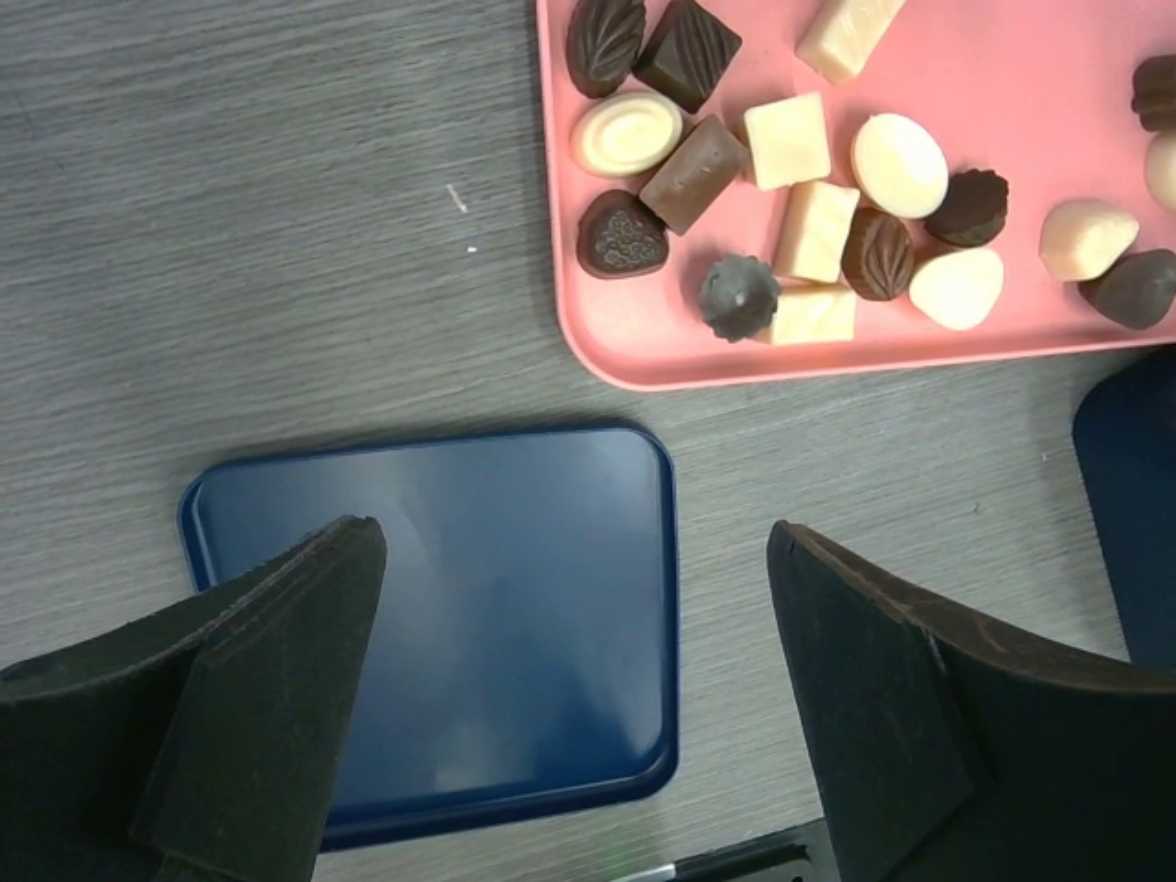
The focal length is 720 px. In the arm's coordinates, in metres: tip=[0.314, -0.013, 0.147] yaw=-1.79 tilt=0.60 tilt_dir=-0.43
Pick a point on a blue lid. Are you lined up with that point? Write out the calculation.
Blue lid: pixel (517, 699)
Spot straight below the gripper: (527, 394)
Gap right in the image ≈ -0.007 m
Gap up in the image ≈ -0.139 m
Image right, in the arm's axes = (cos(yaw), sin(yaw)) = (cos(-1.79), sin(-1.79)) = (-0.217, -0.976)
Image up, in the arm's axes = (-sin(yaw), cos(yaw)) = (0.976, -0.217)
Move = gap right × image right + gap up × image up = -0.007 × (-0.217, -0.976) + (-0.139) × (0.976, -0.217) = (-0.134, 0.037) m
Target = tip + move = (0.314, -0.013) + (-0.134, 0.037) = (0.180, 0.024) m
Distance to move = √((-0.134)² + 0.037²) = 0.139 m
Lined up (within 0.02 m)? 0.139 ≥ 0.02, so no
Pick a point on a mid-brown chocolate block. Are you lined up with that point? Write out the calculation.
Mid-brown chocolate block: pixel (712, 157)
Spot straight below the gripper: (527, 394)
Gap right in the image ≈ 0.061 m
Gap up in the image ≈ 0.083 m
Image right, in the arm's axes = (cos(yaw), sin(yaw)) = (cos(-1.79), sin(-1.79)) = (-0.217, -0.976)
Image up, in the arm's axes = (-sin(yaw), cos(yaw)) = (0.976, -0.217)
Move = gap right × image right + gap up × image up = 0.061 × (-0.217, -0.976) + 0.083 × (0.976, -0.217) = (0.068, -0.078) m
Target = tip + move = (0.314, -0.013) + (0.068, -0.078) = (0.382, -0.091) m
Distance to move = √(0.068² + (-0.078)²) = 0.103 m
Lined up (within 0.02 m)? 0.103 ≥ 0.02, so no
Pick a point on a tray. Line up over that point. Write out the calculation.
Tray: pixel (1018, 83)
Spot straight below the gripper: (527, 394)
Gap right in the image ≈ 0.184 m
Gap up in the image ≈ 0.113 m
Image right, in the arm's axes = (cos(yaw), sin(yaw)) = (cos(-1.79), sin(-1.79)) = (-0.217, -0.976)
Image up, in the arm's axes = (-sin(yaw), cos(yaw)) = (0.976, -0.217)
Move = gap right × image right + gap up × image up = 0.184 × (-0.217, -0.976) + 0.113 × (0.976, -0.217) = (0.070, -0.204) m
Target = tip + move = (0.314, -0.013) + (0.070, -0.204) = (0.384, -0.217) m
Distance to move = √(0.070² + (-0.204)²) = 0.216 m
Lined up before the move (within 0.02 m)? 0.216 ≥ 0.02, so no
